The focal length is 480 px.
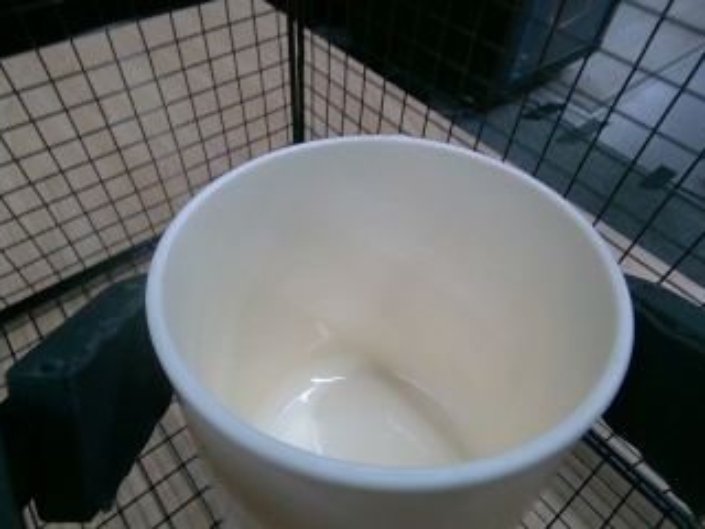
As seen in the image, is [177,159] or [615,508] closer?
[615,508]

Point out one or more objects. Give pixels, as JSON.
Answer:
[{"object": "cream cup", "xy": [388, 320]}, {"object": "wire basket", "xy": [69, 166]}]

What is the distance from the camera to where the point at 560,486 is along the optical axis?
191 mm

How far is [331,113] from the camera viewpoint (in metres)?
0.352

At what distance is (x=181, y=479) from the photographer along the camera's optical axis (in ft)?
0.603

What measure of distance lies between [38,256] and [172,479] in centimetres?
15.2

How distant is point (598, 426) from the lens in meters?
0.204

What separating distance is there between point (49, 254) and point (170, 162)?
0.099m

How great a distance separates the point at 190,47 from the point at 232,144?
14.6cm

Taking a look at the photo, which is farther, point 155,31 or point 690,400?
point 155,31

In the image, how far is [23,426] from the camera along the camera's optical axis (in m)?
0.059

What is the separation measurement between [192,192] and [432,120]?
0.178 m

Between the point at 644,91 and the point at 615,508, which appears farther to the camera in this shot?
the point at 644,91

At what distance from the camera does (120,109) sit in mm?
343

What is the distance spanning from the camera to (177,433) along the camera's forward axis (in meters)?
0.193

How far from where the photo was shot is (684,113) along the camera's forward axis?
1475 mm

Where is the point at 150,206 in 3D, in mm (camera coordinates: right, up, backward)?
(-118, 34, -276)

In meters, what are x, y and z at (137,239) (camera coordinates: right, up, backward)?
(-0.121, 0.014, -0.265)
